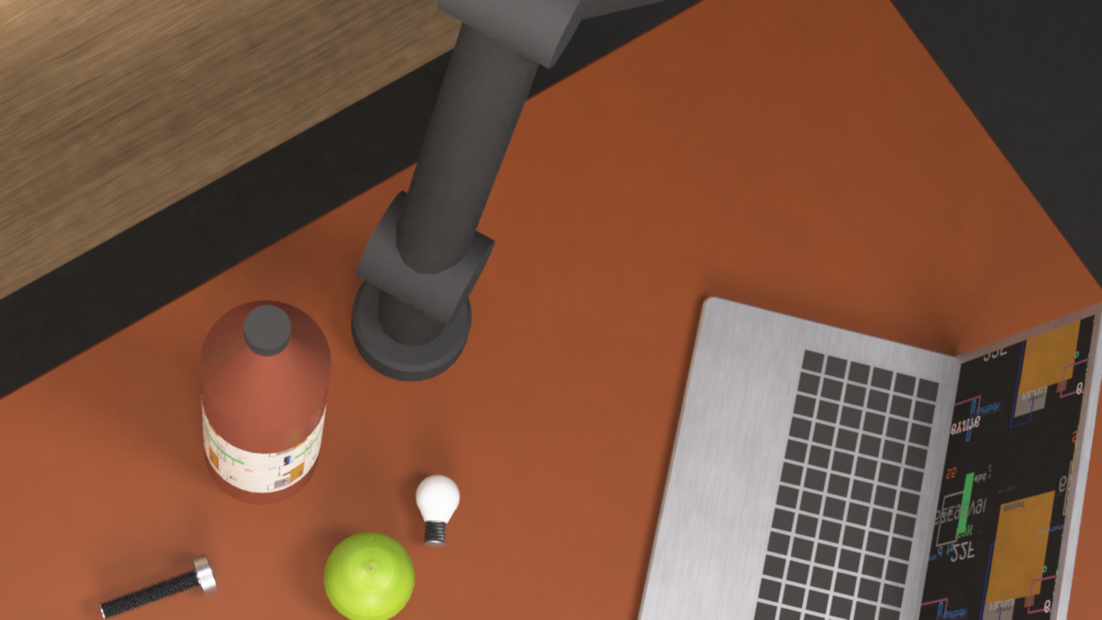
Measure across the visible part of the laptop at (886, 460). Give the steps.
Real span ≈ 33.0 cm
Edge pixels: (670, 457), (1088, 463)
Apparent span = √((1088 − 670)² + (463 − 457)²) = 418 px
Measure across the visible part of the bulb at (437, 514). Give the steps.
Real span ≈ 5.4 cm
Edge pixels: (437, 474), (437, 546)
Apparent span = 546 − 474 = 72 px
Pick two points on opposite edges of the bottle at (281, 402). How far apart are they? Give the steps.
Real span ≈ 8.5 cm
Edge pixels: (201, 402), (326, 402)
Apparent span = 326 − 201 = 125 px
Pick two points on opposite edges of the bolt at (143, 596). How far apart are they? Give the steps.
Real span ≈ 8.6 cm
Edge pixels: (102, 612), (213, 571)
Apparent span = √((213 − 102)² + (612 − 571)²) = 118 px
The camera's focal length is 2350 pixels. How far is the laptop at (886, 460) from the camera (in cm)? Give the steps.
Distance = focal length × real span ÷ apparent span = 2350 × 33.0 ÷ 418 = 185.5 cm
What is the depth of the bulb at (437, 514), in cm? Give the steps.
Distance = focal length × real span ÷ apparent span = 2350 × 5.4 ÷ 72 = 176.2 cm
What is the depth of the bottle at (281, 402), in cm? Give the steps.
Distance = focal length × real span ÷ apparent span = 2350 × 8.5 ÷ 125 = 159.8 cm
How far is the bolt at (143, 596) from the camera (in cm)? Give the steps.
Distance = focal length × real span ÷ apparent span = 2350 × 8.6 ÷ 118 = 171.3 cm
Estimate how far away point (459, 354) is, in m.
1.837
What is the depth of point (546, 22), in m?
1.376
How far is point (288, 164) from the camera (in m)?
2.771
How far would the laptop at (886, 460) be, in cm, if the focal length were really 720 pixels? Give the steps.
Distance = focal length × real span ÷ apparent span = 720 × 33.0 ÷ 418 = 56.8 cm
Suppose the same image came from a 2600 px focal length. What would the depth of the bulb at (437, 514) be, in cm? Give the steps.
Distance = focal length × real span ÷ apparent span = 2600 × 5.4 ÷ 72 = 195.0 cm
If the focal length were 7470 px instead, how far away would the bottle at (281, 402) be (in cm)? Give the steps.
Distance = focal length × real span ÷ apparent span = 7470 × 8.5 ÷ 125 = 508.0 cm
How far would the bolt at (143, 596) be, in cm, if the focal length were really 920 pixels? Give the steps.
Distance = focal length × real span ÷ apparent span = 920 × 8.6 ÷ 118 = 67.1 cm
